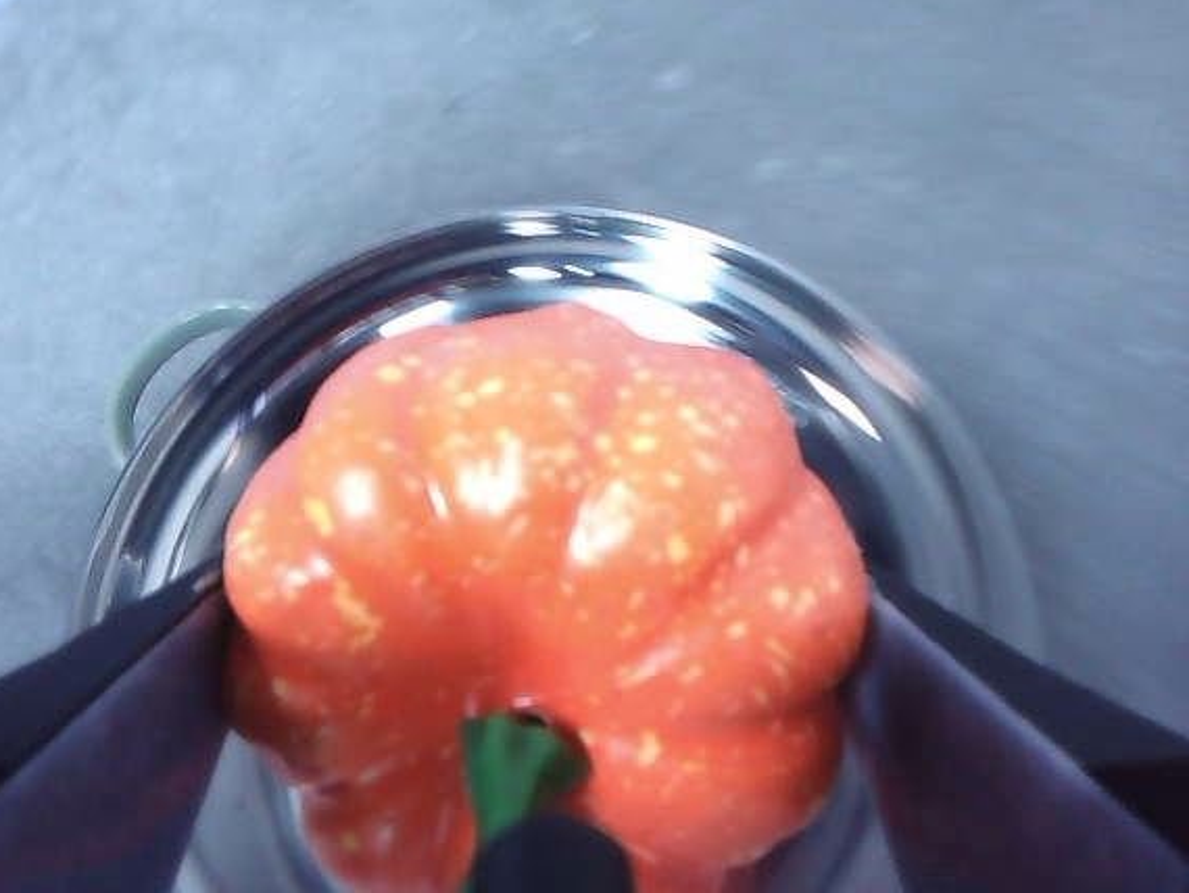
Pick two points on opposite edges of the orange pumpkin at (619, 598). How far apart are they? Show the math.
Actual size: about 7.6 cm
Endpoints: (230, 596), (866, 600)
Size in the image = sqrt((866 - 230)^2 + (600 - 596)^2) = 636 px
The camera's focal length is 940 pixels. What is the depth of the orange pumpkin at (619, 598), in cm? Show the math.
Distance = focal length * actual size / size in the image = 940 * 7.6 / 636 = 11.2 cm
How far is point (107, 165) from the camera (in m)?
0.54
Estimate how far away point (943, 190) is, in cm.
44.5
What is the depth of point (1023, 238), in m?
0.42
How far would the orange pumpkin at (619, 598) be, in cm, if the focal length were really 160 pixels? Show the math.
Distance = focal length * actual size / size in the image = 160 * 7.6 / 636 = 1.9 cm
